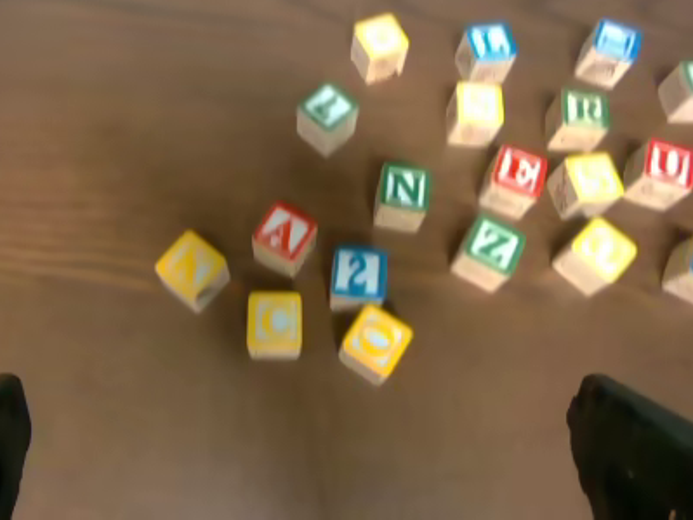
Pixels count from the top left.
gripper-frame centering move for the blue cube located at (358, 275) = 3.7 cm to the right / 10.4 cm down
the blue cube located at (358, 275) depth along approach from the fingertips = 20.1 cm
